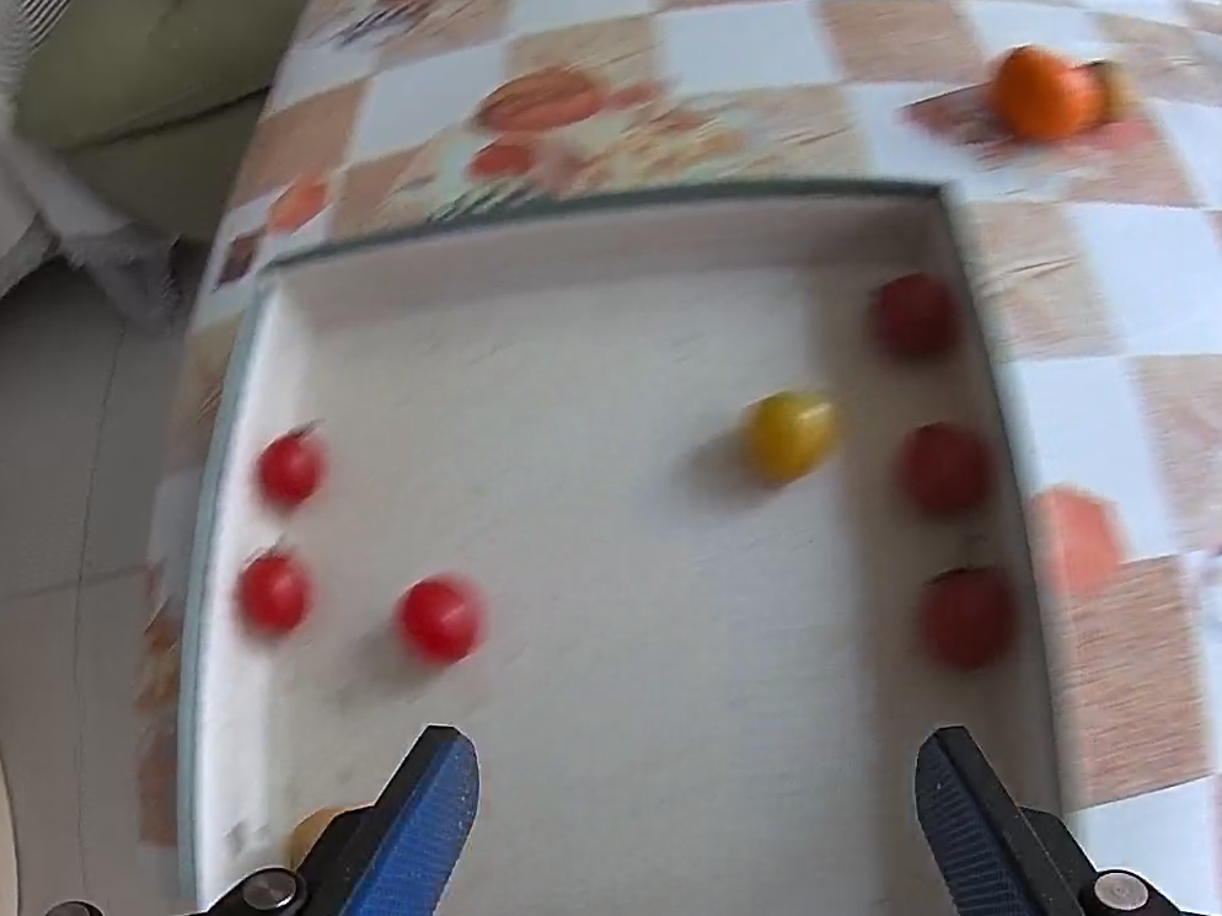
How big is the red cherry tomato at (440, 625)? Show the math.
Physical size ~ 2.2 cm
Opposite edges: (440, 576), (440, 663)
Size in pixels = 663 - 576 = 87 px
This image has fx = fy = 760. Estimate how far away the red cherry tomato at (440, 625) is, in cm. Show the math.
Distance = focal length * physical size / size in pixels = 760 * 2.2 / 87 = 19.2 cm
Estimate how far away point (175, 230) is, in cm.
79.1
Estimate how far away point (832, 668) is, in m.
0.183
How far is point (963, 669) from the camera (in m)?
0.180
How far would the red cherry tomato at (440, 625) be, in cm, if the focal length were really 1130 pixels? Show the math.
Distance = focal length * physical size / size in pixels = 1130 * 2.2 / 87 = 28.6 cm
